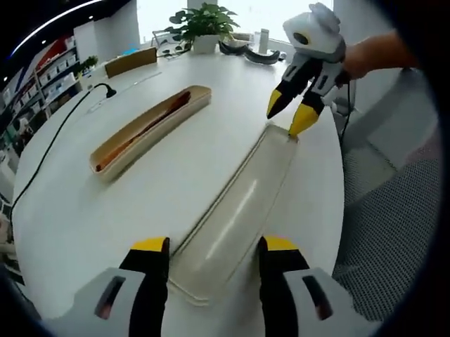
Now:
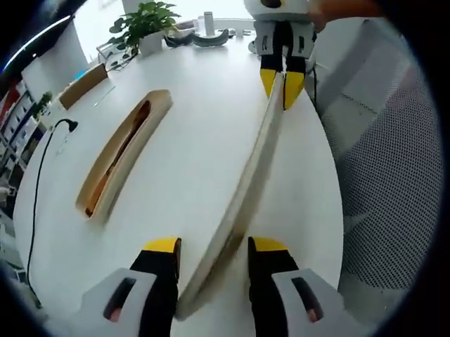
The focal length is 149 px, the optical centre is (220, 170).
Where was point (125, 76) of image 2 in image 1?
[173, 66]
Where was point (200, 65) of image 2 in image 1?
[246, 77]
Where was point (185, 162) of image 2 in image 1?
[207, 155]
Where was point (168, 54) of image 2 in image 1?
[219, 58]
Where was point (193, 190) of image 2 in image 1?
[204, 181]
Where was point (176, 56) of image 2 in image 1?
[225, 62]
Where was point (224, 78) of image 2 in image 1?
[264, 95]
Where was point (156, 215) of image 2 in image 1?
[162, 192]
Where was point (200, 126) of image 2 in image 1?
[230, 128]
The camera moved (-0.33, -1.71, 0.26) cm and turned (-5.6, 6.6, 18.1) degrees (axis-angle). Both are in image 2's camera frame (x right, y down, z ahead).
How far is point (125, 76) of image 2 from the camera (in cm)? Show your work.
In image 1: (173, 66)
Lens distortion: too large to triangulate
Depth: about 40.3 cm
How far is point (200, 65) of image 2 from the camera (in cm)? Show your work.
In image 1: (246, 77)
Lens distortion: too large to triangulate
Depth: about 34.4 cm
